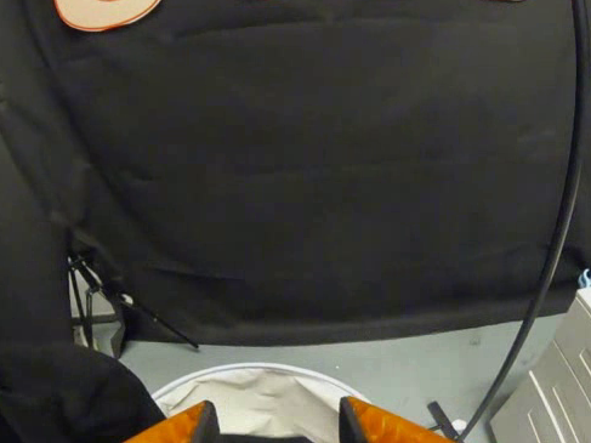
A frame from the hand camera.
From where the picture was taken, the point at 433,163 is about 89.1cm away.
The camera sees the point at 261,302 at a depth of 110.8cm.
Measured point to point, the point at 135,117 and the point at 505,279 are 121.2cm apart.
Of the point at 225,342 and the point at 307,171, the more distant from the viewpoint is the point at 225,342.
